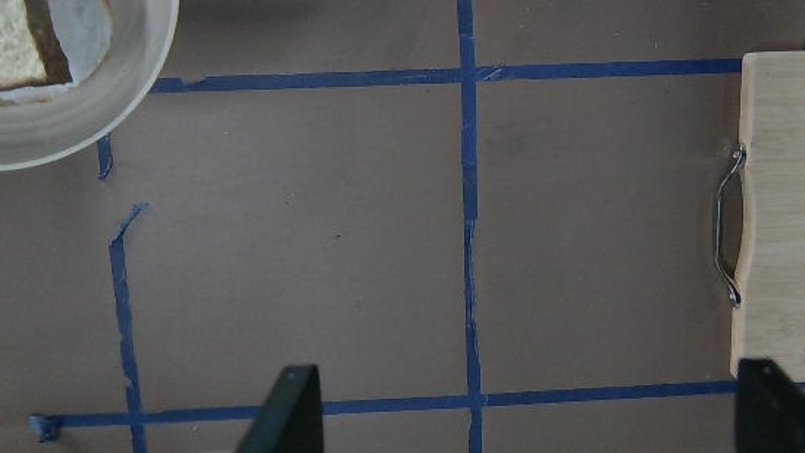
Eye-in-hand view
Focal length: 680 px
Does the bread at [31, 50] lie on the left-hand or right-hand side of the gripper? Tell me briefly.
To line up with the bread at [31, 50], the gripper must shift left.
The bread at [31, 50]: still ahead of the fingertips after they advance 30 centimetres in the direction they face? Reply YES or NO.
NO
